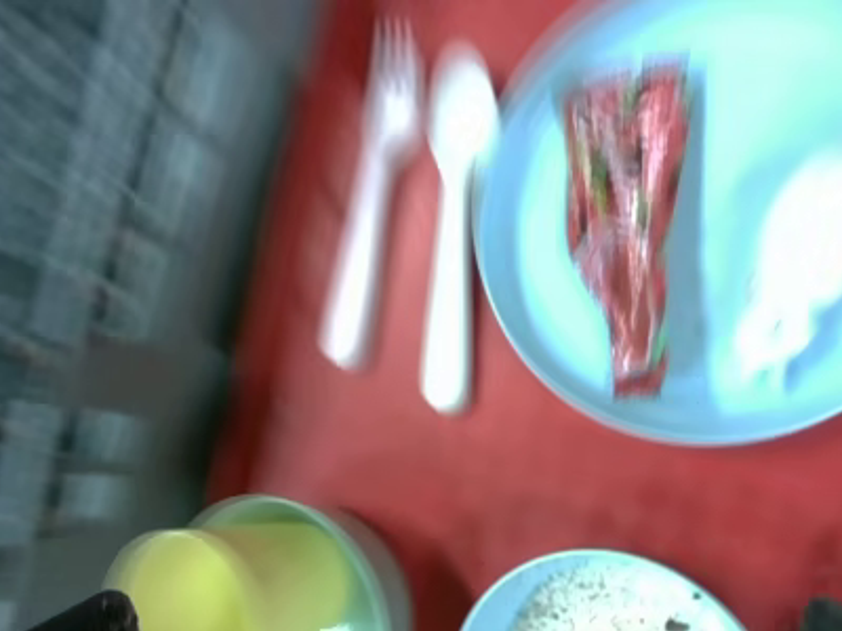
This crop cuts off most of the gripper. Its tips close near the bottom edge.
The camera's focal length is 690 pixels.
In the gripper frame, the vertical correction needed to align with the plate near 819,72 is 6.9 cm up.
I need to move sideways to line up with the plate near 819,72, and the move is 13.4 cm right.
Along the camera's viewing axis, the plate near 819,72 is 25.9 cm out.
